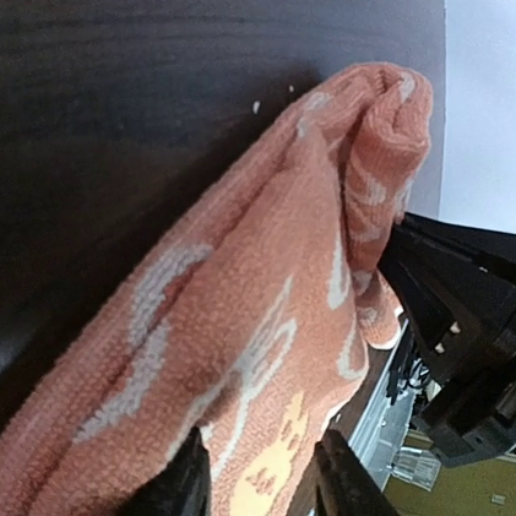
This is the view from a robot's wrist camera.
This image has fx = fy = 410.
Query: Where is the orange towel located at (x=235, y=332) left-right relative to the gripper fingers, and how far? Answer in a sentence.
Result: I'd say 0.2 inches left.
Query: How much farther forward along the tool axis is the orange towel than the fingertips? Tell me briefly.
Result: Something like 0.2 inches.
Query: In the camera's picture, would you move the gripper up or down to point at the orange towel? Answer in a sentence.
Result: Head up to aim at the orange towel.
